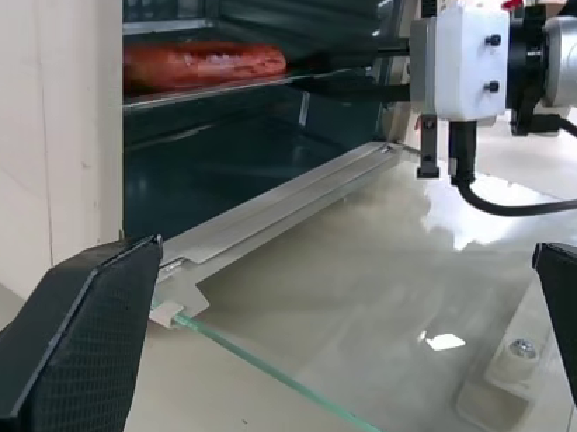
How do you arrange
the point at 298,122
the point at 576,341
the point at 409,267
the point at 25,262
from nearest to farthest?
1. the point at 576,341
2. the point at 25,262
3. the point at 409,267
4. the point at 298,122

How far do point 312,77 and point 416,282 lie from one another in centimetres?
15.8

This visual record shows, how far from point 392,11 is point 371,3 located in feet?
0.053

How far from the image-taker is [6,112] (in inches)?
7.83

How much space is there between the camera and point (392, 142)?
0.417m

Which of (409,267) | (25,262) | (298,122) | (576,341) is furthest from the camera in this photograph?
(298,122)

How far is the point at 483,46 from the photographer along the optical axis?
0.257 m

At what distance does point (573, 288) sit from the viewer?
87mm

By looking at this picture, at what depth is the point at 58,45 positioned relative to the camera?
0.174 m

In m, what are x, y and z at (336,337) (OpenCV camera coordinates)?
(0.023, 0.057, 0.257)

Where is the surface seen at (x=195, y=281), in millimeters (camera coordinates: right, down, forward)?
(-36, 26, 221)

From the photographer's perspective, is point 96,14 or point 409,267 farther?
point 409,267

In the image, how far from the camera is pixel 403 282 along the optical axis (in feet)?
0.988

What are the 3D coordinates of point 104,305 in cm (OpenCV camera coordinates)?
(-2.4, 1.2, 7.4)

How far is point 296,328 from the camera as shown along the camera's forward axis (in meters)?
0.261

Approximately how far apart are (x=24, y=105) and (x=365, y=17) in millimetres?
271

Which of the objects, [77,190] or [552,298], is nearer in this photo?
[552,298]

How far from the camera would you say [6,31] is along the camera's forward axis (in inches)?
7.28

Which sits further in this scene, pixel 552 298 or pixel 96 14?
pixel 96 14

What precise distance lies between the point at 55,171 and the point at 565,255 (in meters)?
0.165

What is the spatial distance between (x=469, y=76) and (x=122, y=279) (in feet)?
0.728

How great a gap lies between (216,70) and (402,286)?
153 millimetres

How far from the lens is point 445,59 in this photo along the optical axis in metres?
0.260
